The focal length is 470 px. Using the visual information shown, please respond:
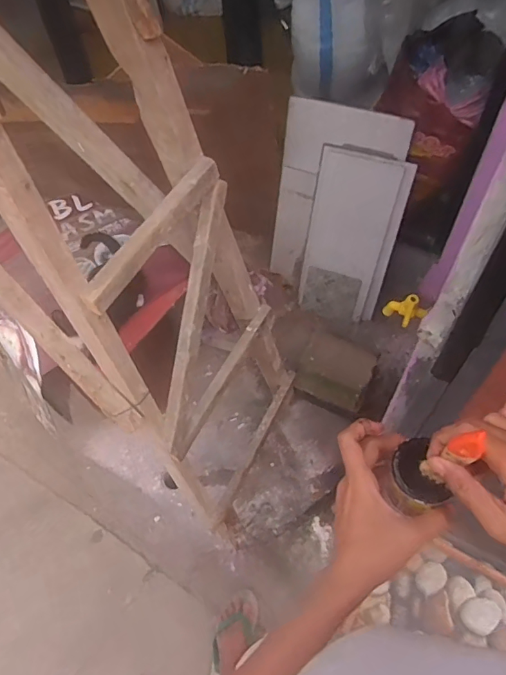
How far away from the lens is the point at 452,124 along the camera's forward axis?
1.393 metres

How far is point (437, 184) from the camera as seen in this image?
4.999 feet

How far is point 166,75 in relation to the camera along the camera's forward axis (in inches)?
27.71

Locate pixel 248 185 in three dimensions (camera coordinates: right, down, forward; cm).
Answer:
(-1.9, -56.7, 173.5)

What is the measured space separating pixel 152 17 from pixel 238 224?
4.126 ft

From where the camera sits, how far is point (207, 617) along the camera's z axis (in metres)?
1.326

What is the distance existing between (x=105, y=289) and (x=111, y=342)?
11.9cm

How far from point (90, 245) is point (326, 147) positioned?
82.6cm

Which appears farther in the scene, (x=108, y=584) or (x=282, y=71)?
(x=282, y=71)

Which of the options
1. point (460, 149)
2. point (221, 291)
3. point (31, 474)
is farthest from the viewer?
point (31, 474)

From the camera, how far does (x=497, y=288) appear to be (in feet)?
1.741

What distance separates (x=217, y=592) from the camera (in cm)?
137.1

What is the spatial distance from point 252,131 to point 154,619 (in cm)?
149.5

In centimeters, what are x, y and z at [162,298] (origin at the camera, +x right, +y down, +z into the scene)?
(-23.2, -10.2, 119.2)

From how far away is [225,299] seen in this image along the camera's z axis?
1190 mm

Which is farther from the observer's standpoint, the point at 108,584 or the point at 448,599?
the point at 108,584

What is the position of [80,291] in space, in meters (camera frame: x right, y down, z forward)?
(-0.250, -0.067, 0.674)

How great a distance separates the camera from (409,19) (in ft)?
5.360

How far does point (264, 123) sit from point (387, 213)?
495 millimetres

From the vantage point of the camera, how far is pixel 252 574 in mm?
1413

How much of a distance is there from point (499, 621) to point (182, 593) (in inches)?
33.05

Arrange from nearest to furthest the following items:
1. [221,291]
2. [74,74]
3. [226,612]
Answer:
[221,291] < [226,612] < [74,74]

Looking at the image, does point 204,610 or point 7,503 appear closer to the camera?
point 204,610
